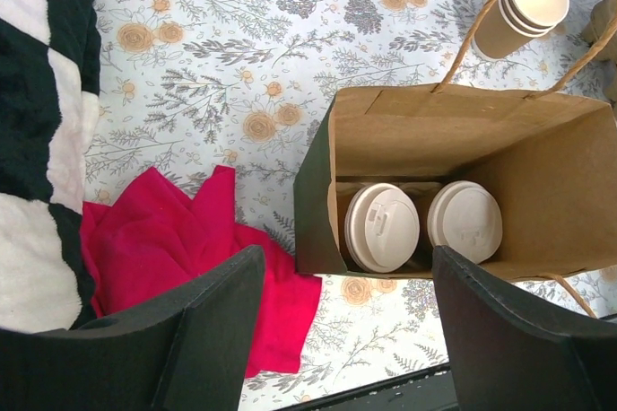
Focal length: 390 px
Is the bag at <526, 142> positioned to the left or right of the gripper in this frame? Return JSON.
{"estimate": "right"}
Is it a move to the right to line the TCP up with the cup at <378, 227>? Return JSON.
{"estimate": true}
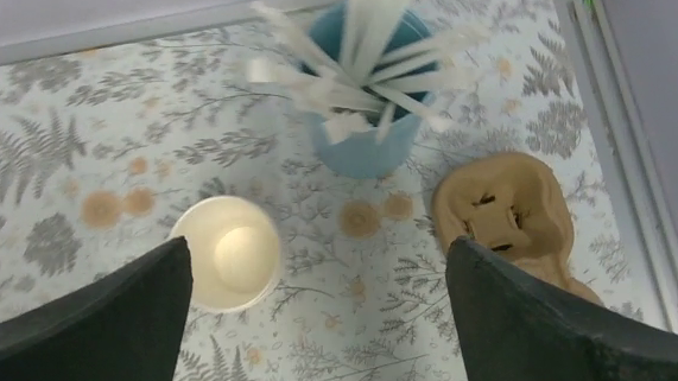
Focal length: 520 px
Is the cup at <226, 227> positioned to the left or right of the gripper in this frame? Return JSON.
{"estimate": "left"}
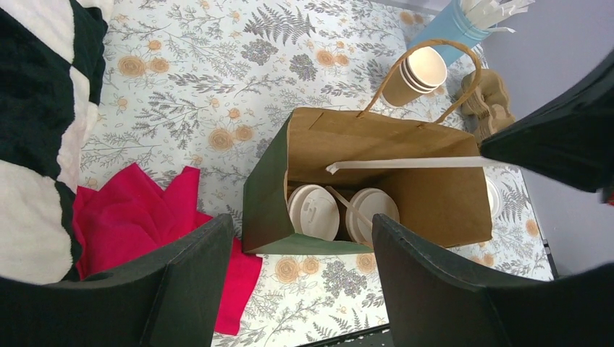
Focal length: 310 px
Is the bag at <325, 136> positioned to the left or right of the gripper in this frame? Return JSON.
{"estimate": "right"}
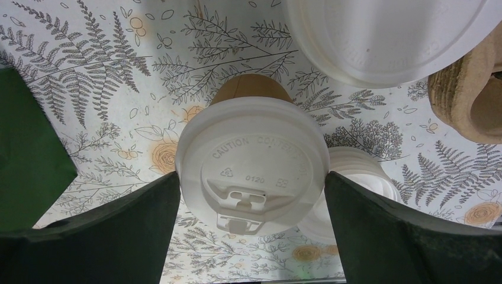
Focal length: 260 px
Is the green bag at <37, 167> positioned to the left or right of the gripper in this frame? Return JSON.
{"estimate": "left"}
